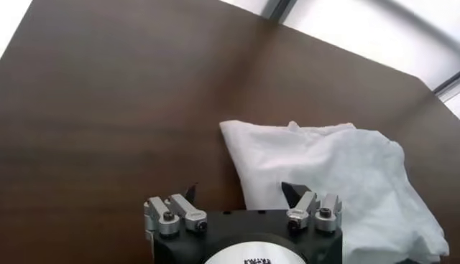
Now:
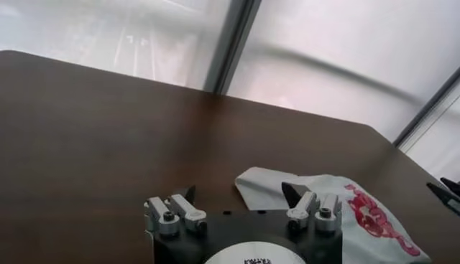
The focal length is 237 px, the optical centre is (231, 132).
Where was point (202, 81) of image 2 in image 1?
[262, 4]
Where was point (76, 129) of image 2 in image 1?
[179, 53]
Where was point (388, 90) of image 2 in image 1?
[449, 36]
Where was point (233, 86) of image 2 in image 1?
[292, 13]
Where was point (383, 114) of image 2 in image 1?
[432, 62]
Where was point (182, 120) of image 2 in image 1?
[268, 51]
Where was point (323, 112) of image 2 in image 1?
[372, 54]
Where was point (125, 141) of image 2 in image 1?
[227, 71]
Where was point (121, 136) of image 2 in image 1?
[222, 65]
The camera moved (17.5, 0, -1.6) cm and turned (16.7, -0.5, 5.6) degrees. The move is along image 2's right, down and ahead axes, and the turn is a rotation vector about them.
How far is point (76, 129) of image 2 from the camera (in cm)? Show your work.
Match in image 1: (179, 53)
Lens distortion: small
Corrected for the turn = (179, 53) rotated by (-16.7, 0.5, -5.6) degrees = (180, 130)
Disparity in x = 180 - 76 = 104 px
Pixels from centre = 180 - 231 = -51 px
Depth = (focal length × move right - pixels from centre × move ahead) / disparity = (237 × 17.5 - (-51) × (-1.6)) / 104 = (4147.5 - 81.6) / 104 = 4065.9 / 104 = 39.1 cm
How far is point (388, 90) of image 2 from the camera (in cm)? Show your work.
Match in image 1: (449, 36)
Lens distortion: small
Corrected for the turn = (449, 36) rotated by (-16.7, 0.5, -5.6) degrees = (429, 90)
Disparity in x = 429 - 388 = 41 px
Pixels from centre = 429 - 231 = 198 px
Depth = (focal length × move right - pixels from centre × move ahead) / disparity = (237 × 17.5 - 198 × (-1.6)) / 41 = (4147.5 - (-316.8)) / 41 = 4464.3 / 41 = 108.9 cm
